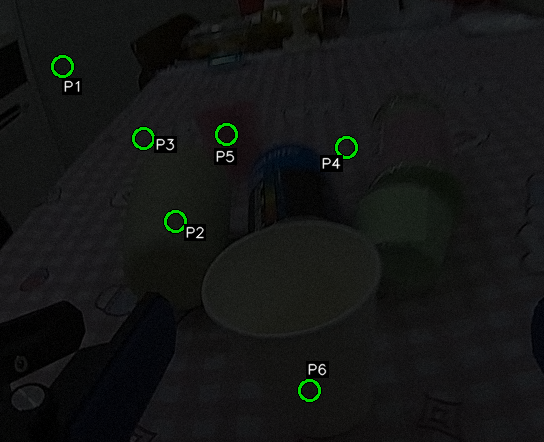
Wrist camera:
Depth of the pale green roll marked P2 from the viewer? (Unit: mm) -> 299 mm, roughly.
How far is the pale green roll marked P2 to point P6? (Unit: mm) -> Somewhere around 145 mm.
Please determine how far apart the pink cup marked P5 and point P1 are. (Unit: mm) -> 1298 mm or so.
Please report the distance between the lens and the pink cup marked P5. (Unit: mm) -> It's 440 mm away.
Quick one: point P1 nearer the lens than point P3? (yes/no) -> no
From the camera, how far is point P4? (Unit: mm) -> Approximately 488 mm.
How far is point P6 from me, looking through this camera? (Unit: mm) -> Somewhere near 195 mm.
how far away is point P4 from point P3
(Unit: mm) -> Straight line: 285 mm.
